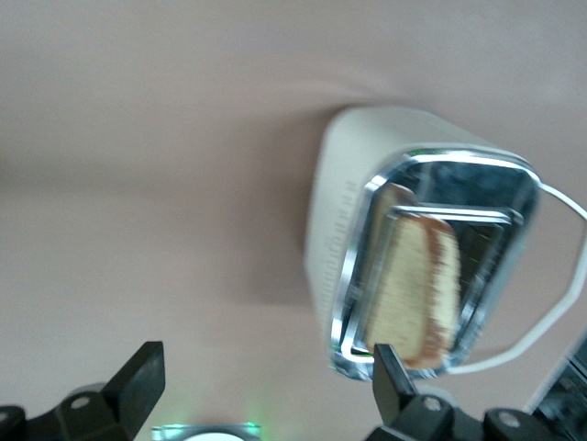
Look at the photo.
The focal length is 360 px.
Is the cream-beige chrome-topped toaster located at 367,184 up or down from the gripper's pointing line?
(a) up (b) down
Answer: a
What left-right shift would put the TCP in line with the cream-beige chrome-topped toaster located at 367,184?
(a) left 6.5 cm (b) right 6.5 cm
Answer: b
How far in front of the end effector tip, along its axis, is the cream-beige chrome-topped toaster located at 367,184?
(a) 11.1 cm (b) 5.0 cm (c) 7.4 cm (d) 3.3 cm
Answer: a
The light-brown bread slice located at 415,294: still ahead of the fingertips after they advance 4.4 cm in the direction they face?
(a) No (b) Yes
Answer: b
